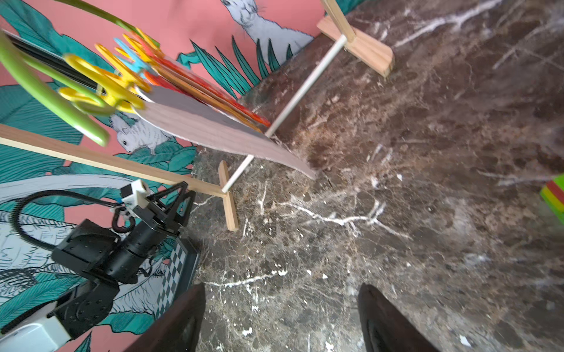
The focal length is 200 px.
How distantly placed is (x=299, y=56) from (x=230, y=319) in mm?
566

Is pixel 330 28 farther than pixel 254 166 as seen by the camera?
No

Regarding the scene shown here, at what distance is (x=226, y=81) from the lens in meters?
0.629

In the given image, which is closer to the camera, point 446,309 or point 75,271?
point 446,309

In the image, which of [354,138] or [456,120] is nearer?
[456,120]

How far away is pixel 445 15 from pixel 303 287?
1.324ft

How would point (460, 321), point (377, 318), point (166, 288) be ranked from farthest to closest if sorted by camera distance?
point (166, 288), point (460, 321), point (377, 318)

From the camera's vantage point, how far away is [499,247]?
178mm

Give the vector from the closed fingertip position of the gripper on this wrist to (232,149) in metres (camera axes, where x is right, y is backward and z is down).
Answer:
(-0.059, -0.151, -0.087)

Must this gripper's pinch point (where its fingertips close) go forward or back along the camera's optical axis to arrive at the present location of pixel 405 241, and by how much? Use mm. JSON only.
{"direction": "forward", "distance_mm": 133}

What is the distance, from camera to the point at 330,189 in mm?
318

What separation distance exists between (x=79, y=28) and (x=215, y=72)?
0.339 metres

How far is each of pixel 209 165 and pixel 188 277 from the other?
1.088 feet

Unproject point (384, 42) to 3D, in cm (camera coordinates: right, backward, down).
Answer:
(16.6, -31.1, -20.4)

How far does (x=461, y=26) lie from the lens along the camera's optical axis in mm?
241

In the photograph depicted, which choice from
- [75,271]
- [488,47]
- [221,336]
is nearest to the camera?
[488,47]

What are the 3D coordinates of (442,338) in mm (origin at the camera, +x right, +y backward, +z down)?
(157, -189, 141)

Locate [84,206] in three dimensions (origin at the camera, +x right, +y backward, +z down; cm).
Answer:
(-60.2, -60.8, 7.2)

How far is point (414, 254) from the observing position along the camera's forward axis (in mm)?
220

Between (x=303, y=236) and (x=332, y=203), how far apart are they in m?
0.073

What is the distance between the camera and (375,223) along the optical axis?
0.842ft

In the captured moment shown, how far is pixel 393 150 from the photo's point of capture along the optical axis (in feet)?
0.857

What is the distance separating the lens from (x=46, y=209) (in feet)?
1.818

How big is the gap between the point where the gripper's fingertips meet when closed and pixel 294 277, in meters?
0.253

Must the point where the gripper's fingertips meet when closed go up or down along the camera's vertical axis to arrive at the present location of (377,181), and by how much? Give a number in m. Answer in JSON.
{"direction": "up", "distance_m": 0.050}

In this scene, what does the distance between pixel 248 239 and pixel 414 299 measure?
0.311 metres

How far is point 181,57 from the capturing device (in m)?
0.565
